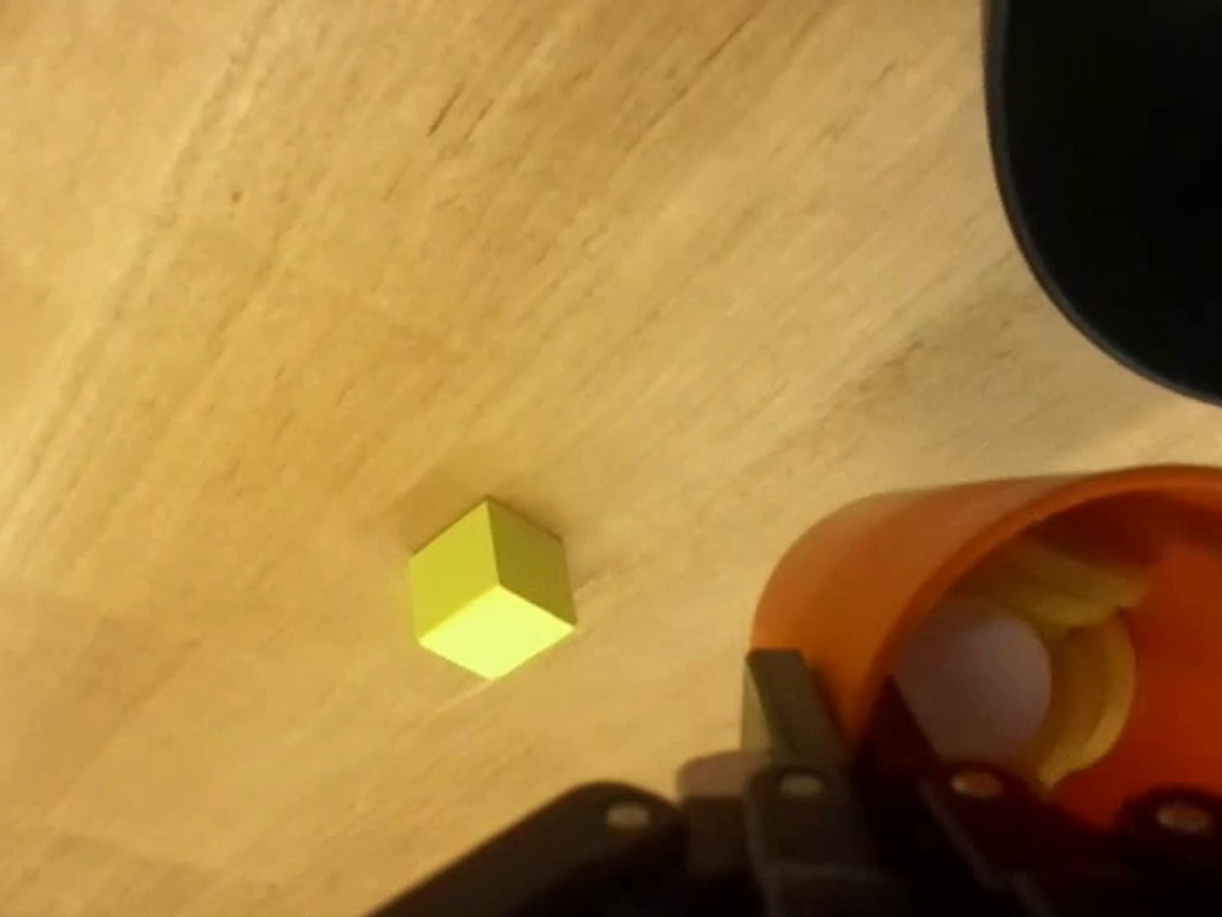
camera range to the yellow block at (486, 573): 32.7 centimetres
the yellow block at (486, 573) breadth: 4.7 centimetres
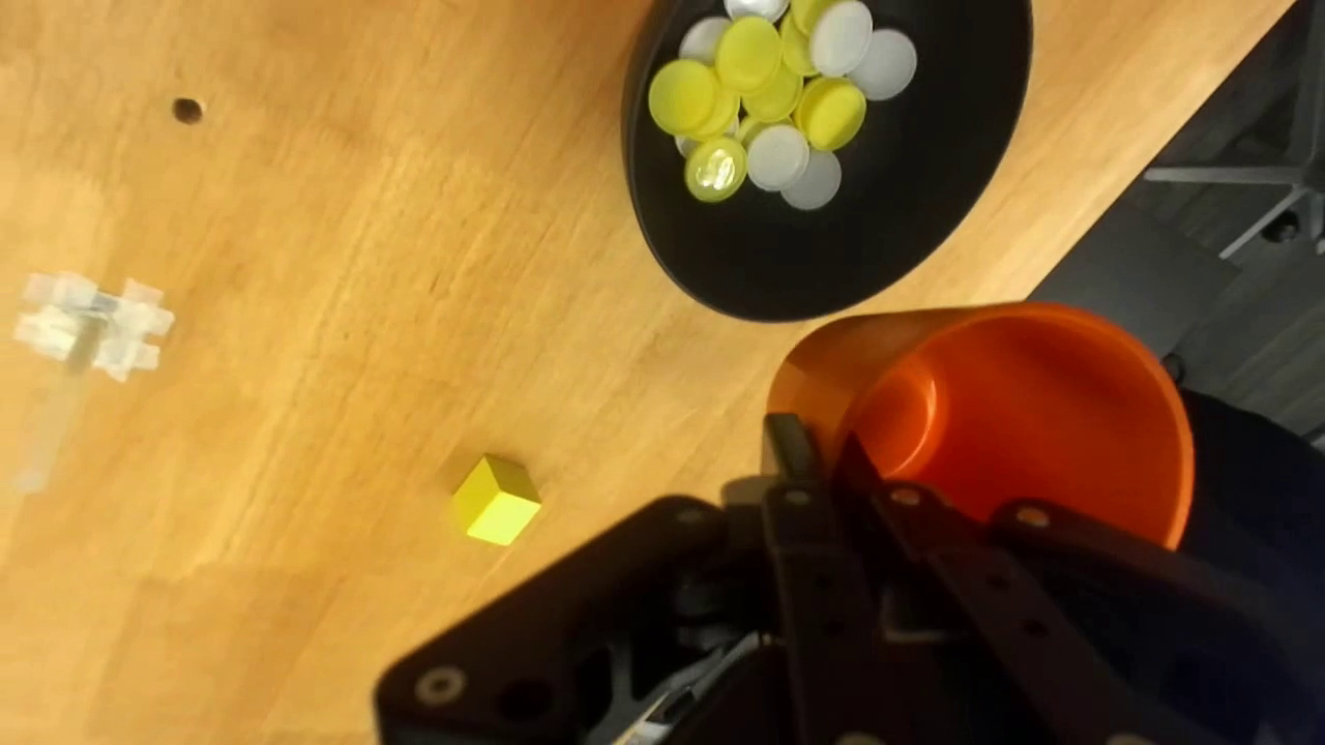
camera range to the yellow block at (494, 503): 41.1 centimetres
